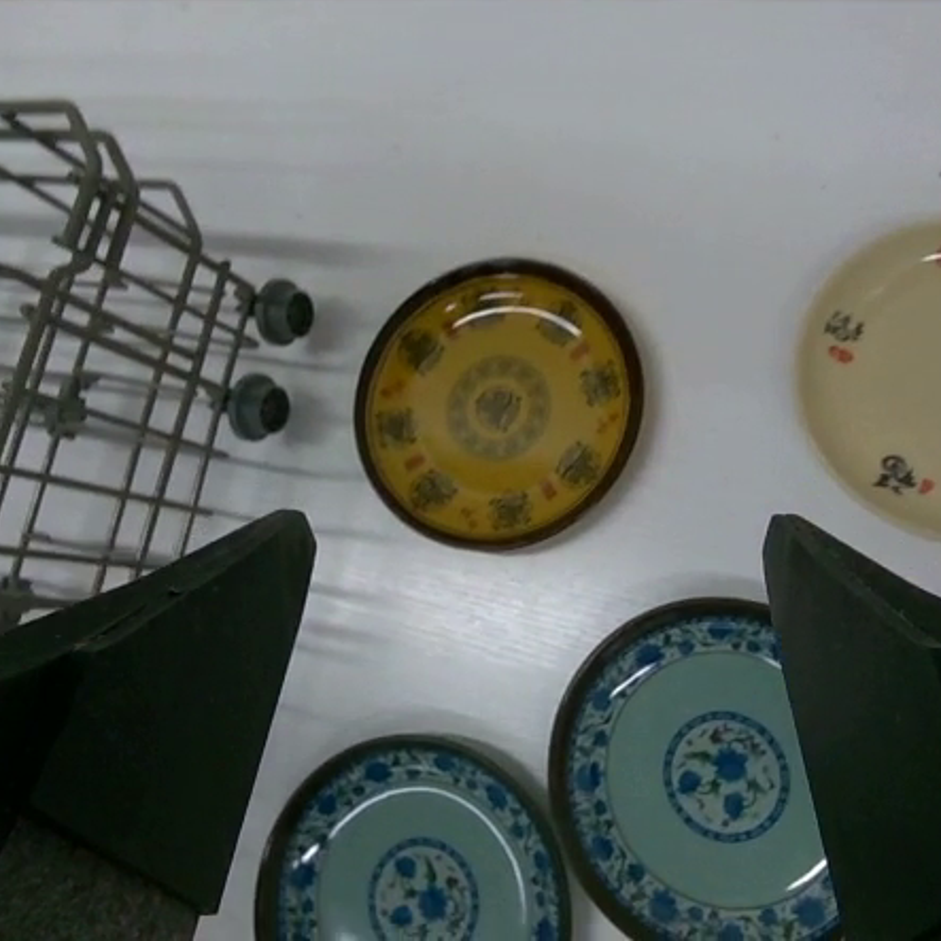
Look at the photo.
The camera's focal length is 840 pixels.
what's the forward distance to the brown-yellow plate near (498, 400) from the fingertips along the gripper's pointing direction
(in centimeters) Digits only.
20.4

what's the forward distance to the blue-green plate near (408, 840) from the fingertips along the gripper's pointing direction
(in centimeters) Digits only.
1.9

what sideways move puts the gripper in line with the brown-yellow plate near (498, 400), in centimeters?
3.1 left

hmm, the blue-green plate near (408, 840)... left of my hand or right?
left

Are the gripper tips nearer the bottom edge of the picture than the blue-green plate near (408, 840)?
no

